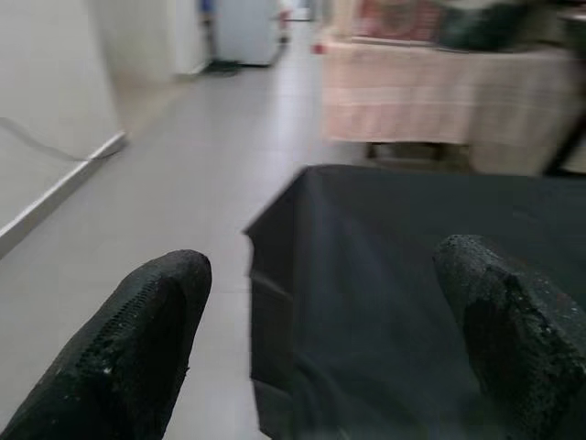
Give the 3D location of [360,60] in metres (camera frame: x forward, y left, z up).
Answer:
(0.716, -0.128, 0.312)

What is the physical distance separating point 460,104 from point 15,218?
4.591 ft

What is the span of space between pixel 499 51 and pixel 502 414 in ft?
2.922

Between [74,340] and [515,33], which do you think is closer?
[74,340]

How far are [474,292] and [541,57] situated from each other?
91.5 centimetres

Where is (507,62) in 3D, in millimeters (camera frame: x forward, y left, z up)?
(763, -447, 330)

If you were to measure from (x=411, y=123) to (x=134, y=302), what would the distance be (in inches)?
31.26

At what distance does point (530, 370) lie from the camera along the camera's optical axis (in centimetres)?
6.4

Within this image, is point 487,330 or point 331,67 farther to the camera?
point 331,67

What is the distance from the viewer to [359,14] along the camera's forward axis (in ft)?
2.324

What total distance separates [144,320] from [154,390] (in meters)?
0.014

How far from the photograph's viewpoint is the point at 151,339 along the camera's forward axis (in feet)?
0.227

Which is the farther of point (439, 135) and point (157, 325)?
point (439, 135)

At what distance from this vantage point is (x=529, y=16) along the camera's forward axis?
782 millimetres

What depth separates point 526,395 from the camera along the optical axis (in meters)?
0.066

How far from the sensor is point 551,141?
0.819 metres

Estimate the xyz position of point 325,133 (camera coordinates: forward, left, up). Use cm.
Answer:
(81.3, -6.8, 19.1)

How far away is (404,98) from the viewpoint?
75.1cm

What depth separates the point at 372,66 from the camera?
0.720 meters

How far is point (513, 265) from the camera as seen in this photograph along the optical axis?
0.079m

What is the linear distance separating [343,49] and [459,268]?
0.709m
